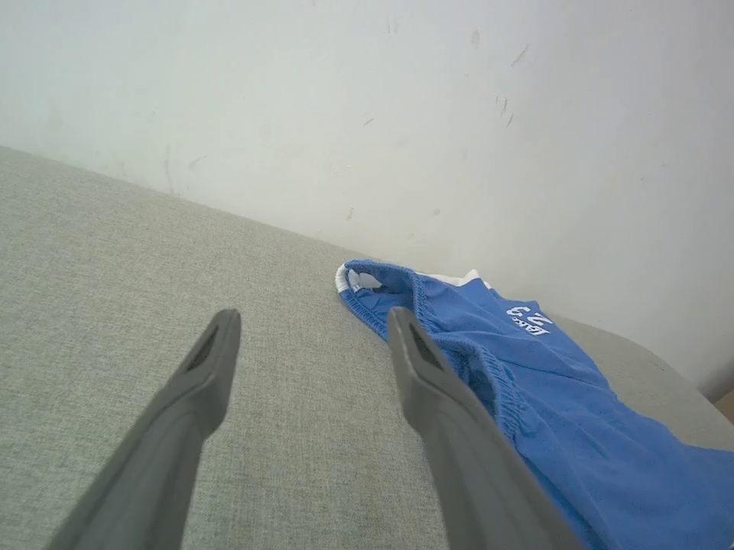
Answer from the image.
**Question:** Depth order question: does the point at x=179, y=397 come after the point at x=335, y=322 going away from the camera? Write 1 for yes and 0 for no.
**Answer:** 0

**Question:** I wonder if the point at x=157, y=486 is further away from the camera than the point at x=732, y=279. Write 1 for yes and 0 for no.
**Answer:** 0

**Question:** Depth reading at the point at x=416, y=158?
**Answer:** It's roughly 21 in from the lens.

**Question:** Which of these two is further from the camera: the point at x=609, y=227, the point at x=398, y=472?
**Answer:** It's the point at x=609, y=227.

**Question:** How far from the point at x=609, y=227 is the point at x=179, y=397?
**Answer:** About 29 in, straight-line.

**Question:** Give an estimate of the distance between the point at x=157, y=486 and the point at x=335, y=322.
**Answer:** They're about 9 in apart.

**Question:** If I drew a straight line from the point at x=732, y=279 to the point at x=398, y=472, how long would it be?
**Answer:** Around 35 in.

